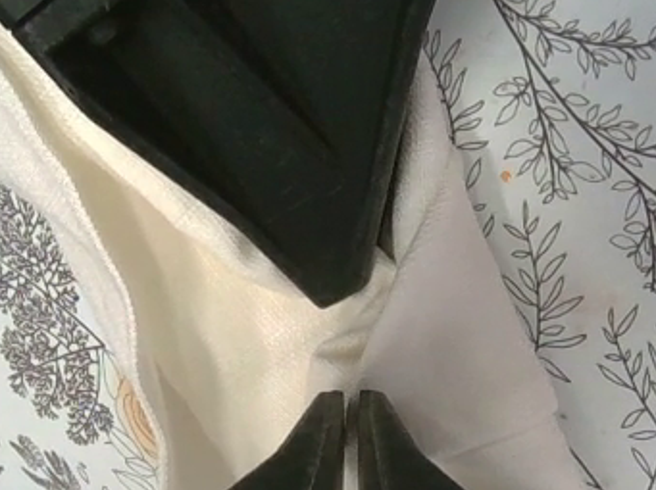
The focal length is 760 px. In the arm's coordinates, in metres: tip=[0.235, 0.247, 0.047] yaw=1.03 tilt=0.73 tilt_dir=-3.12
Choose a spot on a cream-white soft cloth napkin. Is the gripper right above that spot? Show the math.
Cream-white soft cloth napkin: pixel (229, 352)
Spot straight below the gripper: (413, 360)
Offset right in the picture: about -0.043 m
Offset up in the picture: about 0.000 m
Picture right, in the arm's axes = (cos(yaw), sin(yaw)) = (cos(1.03), sin(1.03)) = (0.515, 0.857)
Picture up, in the arm's axes = (-sin(yaw), cos(yaw)) = (-0.857, 0.515)
Move = offset right * picture right + offset up * picture up = -0.043 * (0.515, 0.857) + 0.000 * (-0.857, 0.515) = (-0.022, -0.037) m
Goal = tip + move = (0.235, 0.247) + (-0.022, -0.037) = (0.213, 0.210) m
Distance to move = sqrt((-0.022)^2 + (-0.037)^2) = 0.043 m
Lined up (within 0.02 m)? 0.043 >= 0.02, so no
